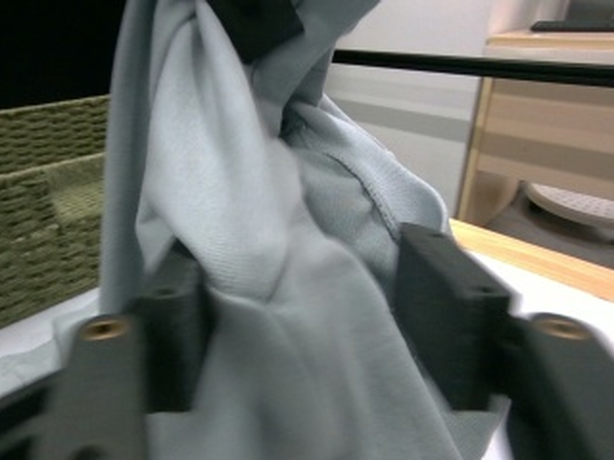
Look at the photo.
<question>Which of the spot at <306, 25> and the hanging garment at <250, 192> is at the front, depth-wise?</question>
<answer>That's the hanging garment at <250, 192>.</answer>
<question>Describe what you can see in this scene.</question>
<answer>A light blue-grey piece of cloth is held up and hangs in loose folds close to the camera, with the dark jaws of a gripper on either side of it. Behind it are a white surface with a wooden edge, a woven olive-coloured container on the left, and pale furniture on the right. Parts of the cloth and the gripper are blurred.</answer>
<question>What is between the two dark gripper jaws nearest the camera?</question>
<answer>Light blue-grey cloth is between the two jaws.</answer>
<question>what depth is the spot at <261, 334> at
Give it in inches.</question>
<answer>3.5 in.</answer>
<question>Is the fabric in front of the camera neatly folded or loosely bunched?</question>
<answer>Loosely bunched and draped</answer>
